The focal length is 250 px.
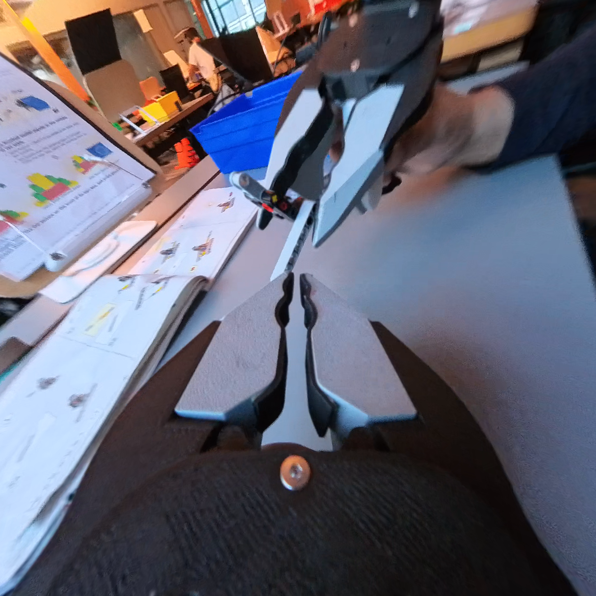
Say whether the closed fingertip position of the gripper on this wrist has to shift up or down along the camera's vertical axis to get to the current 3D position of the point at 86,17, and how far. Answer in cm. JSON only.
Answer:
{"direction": "up", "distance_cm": 137.9}

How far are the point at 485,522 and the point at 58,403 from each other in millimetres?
352

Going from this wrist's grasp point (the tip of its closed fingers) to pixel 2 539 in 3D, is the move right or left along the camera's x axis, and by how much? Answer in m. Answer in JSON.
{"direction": "left", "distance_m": 0.219}

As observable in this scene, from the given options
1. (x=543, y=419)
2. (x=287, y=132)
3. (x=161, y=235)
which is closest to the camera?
(x=543, y=419)

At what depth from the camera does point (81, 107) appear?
438mm

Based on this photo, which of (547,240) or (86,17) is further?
(86,17)

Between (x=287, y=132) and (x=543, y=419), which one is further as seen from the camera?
(x=287, y=132)

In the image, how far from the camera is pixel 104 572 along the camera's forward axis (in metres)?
0.04

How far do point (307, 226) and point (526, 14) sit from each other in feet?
1.91

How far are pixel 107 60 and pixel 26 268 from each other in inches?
73.73

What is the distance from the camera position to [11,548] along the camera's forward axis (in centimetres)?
17.9

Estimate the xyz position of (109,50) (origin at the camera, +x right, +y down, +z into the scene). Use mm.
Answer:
(-1073, -1407, 1420)

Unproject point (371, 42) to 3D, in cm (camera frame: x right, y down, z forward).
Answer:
(4.6, -15.9, 15.6)

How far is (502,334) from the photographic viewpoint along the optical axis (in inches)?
6.32

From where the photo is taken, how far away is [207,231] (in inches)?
15.80

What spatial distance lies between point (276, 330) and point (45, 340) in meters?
0.45

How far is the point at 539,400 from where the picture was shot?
13.3 centimetres

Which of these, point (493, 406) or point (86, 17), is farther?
point (86, 17)

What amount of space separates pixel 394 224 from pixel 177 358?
25.4cm

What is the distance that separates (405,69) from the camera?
14.6 cm

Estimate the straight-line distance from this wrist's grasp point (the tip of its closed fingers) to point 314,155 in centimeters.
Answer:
10.3

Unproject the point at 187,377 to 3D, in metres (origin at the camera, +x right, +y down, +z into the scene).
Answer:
(-0.033, 0.023, 0.074)

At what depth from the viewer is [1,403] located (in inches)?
11.28

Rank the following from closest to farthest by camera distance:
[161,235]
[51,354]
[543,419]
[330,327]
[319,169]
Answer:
[330,327], [543,419], [319,169], [51,354], [161,235]

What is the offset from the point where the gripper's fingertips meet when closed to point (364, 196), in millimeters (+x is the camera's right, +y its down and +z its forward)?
(45, -53, 16)

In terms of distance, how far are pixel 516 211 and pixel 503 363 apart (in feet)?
0.51

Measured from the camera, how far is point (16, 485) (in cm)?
21.1
